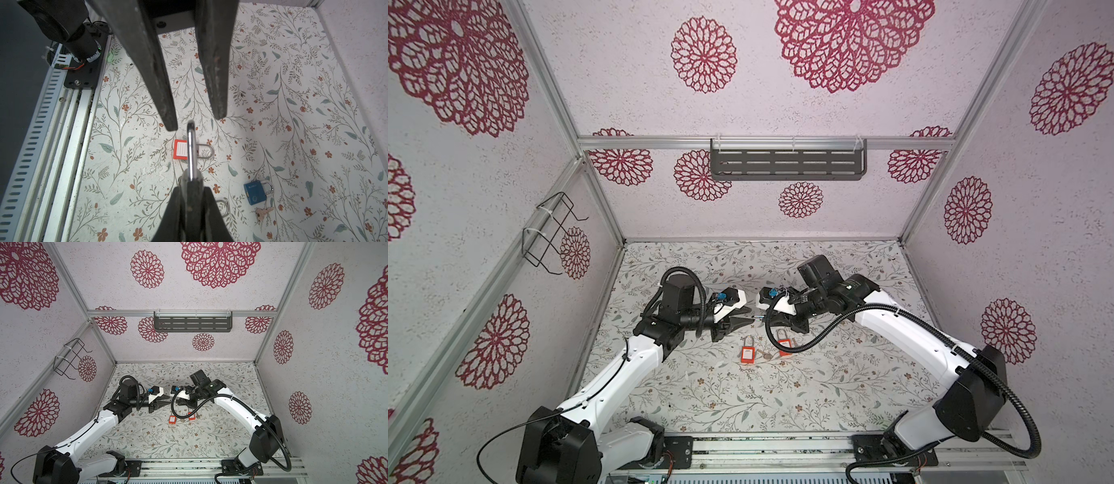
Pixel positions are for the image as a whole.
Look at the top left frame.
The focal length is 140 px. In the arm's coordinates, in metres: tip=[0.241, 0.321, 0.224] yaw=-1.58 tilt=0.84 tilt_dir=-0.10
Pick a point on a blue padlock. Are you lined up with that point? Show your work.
Blue padlock: pixel (257, 194)
Spot straight below the gripper: (181, 179)
Offset right in the picture ~ 0.154 m
Offset up in the picture ~ -0.027 m
Picture right, in the arm's axes = (cos(yaw), sin(yaw)) = (cos(-1.58), sin(-1.58)) = (-0.009, -1.000)
Picture up, in the arm's axes = (-sin(yaw), cos(yaw)) = (1.000, -0.009)
Move = offset right * picture right + offset up * picture up = 0.154 * (-0.009, -1.000) + (-0.027) * (1.000, -0.009) = (-0.028, -0.154) m
Goal = tip + move = (0.241, 0.321) + (-0.028, -0.154) = (0.213, 0.167) m
Distance to move = sqrt((-0.028)**2 + (-0.154)**2) = 0.157 m
Lined up (within 0.02 m)? 0.157 >= 0.02, so no
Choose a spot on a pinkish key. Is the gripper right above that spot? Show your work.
Pinkish key: pixel (263, 213)
Spot straight below the gripper: (181, 179)
Offset right in the picture ~ 0.169 m
Offset up in the picture ~ -0.061 m
Picture right, in the arm's axes = (cos(yaw), sin(yaw)) = (cos(-1.58), sin(-1.58)) = (-0.009, -1.000)
Picture up, in the arm's axes = (-sin(yaw), cos(yaw)) = (1.000, -0.009)
Move = offset right * picture right + offset up * picture up = 0.169 * (-0.009, -1.000) + (-0.061) * (1.000, -0.009) = (-0.063, -0.168) m
Goal = tip + move = (0.241, 0.321) + (-0.063, -0.168) = (0.178, 0.153) m
Distance to move = sqrt((-0.063)**2 + (-0.168)**2) = 0.179 m
Lined up (within 0.02 m)? 0.179 >= 0.02, so no
